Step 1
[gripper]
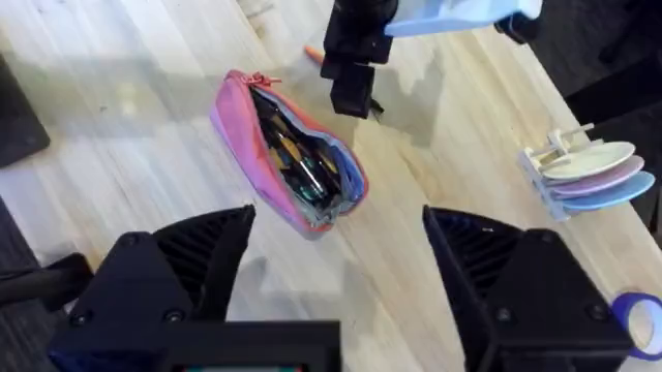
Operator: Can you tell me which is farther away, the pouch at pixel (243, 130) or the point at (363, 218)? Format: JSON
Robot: {"result": "point at (363, 218)"}
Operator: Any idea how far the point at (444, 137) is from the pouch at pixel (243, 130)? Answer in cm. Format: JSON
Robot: {"result_cm": 30.4}
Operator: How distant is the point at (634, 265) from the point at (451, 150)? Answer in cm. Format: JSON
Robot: {"result_cm": 35.9}
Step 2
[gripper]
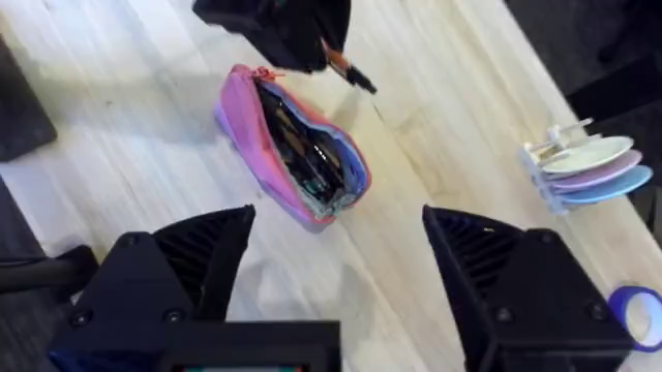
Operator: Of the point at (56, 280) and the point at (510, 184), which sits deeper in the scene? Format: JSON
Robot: {"result": "point at (510, 184)"}
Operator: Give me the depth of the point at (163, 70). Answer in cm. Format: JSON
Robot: {"result_cm": 49.7}
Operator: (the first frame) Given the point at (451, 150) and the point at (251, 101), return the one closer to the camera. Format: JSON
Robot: {"result": "point at (251, 101)"}
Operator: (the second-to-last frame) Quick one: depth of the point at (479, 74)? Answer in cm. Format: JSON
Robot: {"result_cm": 60.7}
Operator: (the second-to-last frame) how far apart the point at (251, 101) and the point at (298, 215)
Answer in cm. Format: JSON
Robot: {"result_cm": 14.3}
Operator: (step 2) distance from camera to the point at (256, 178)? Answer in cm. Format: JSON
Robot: {"result_cm": 49.9}
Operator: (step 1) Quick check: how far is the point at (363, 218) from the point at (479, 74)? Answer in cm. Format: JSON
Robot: {"result_cm": 30.6}
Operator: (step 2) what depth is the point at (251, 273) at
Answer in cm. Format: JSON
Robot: {"result_cm": 47.7}
